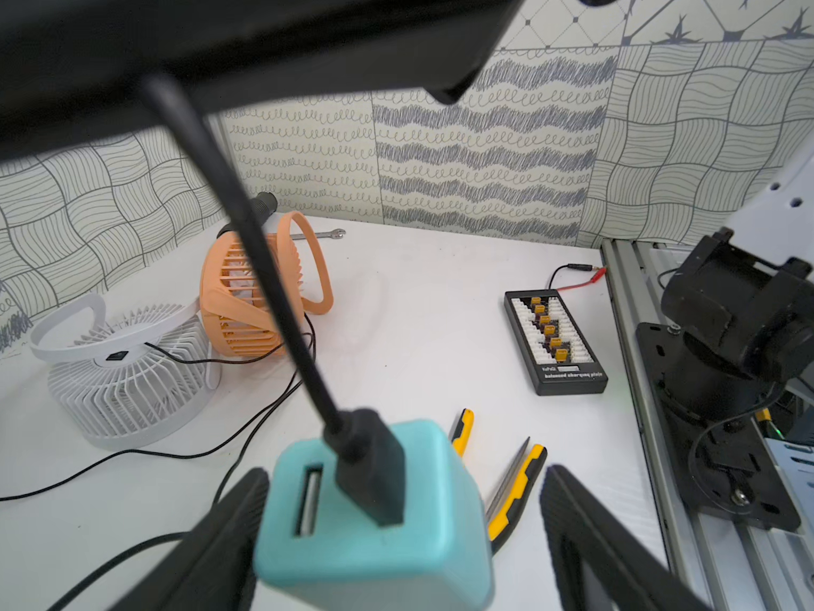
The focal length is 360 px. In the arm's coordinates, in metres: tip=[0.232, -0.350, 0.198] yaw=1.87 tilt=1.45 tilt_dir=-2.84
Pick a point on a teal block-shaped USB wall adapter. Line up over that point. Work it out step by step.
Teal block-shaped USB wall adapter: pixel (423, 553)
Where the gripper would land: (407, 486)
Offset right in the picture: about 0.004 m
Offset up in the picture: about -0.022 m
Picture right, in the arm's axes = (cos(yaw), sin(yaw)) = (cos(1.87), sin(1.87)) = (-0.295, 0.956)
Picture up, in the arm's axes = (-sin(yaw), cos(yaw)) = (-0.956, -0.295)
Move = offset right * picture right + offset up * picture up = 0.004 * (-0.295, 0.956) + (-0.022) * (-0.956, -0.295) = (0.020, 0.010) m
New position = tip + move = (0.232, -0.350) + (0.020, 0.010) = (0.252, -0.340) m
Distance to move = sqrt(0.020^2 + 0.010^2) = 0.022 m
Lined up before the move (within 0.02 m)? 0.022 >= 0.02, so no
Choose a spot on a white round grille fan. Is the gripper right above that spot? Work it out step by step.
White round grille fan: pixel (124, 375)
Where the gripper would land: (407, 486)
Offset right in the picture: about -0.262 m
Offset up in the picture: about 0.174 m
Picture right, in the arm's axes = (cos(yaw), sin(yaw)) = (cos(1.87), sin(1.87)) = (-0.295, 0.956)
Picture up, in the arm's axes = (-sin(yaw), cos(yaw)) = (-0.956, -0.295)
Move = offset right * picture right + offset up * picture up = -0.262 * (-0.295, 0.956) + 0.174 * (-0.956, -0.295) = (-0.089, -0.302) m
New position = tip + move = (0.232, -0.350) + (-0.089, -0.302) = (0.143, -0.652) m
Distance to move = sqrt((-0.089)^2 + (-0.302)^2) = 0.315 m
Lined up (within 0.02 m)? 0.315 >= 0.02, so no
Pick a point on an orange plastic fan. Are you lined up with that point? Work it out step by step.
Orange plastic fan: pixel (240, 303)
Where the gripper would land: (407, 486)
Offset right in the picture: about -0.163 m
Offset up in the picture: about 0.220 m
Picture right, in the arm's axes = (cos(yaw), sin(yaw)) = (cos(1.87), sin(1.87)) = (-0.295, 0.956)
Picture up, in the arm's axes = (-sin(yaw), cos(yaw)) = (-0.956, -0.295)
Move = offset right * picture right + offset up * picture up = -0.163 * (-0.295, 0.956) + 0.220 * (-0.956, -0.295) = (-0.162, -0.221) m
New position = tip + move = (0.232, -0.350) + (-0.162, -0.221) = (0.070, -0.571) m
Distance to move = sqrt((-0.162)^2 + (-0.221)^2) = 0.274 m
Lined up (within 0.02 m)? 0.274 >= 0.02, so no
